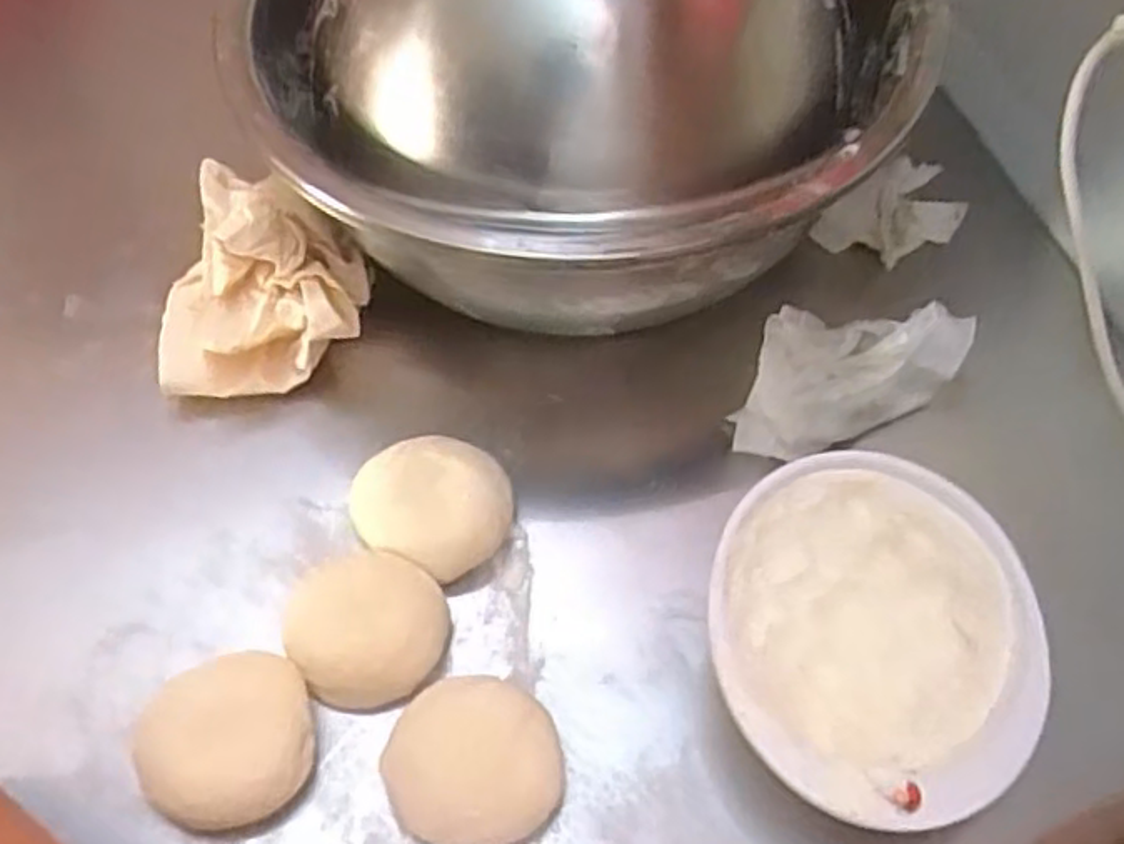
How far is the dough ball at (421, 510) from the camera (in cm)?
44.4
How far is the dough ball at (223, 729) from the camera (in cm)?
38.6
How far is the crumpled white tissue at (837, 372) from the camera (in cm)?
46.5
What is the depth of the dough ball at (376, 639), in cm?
41.4
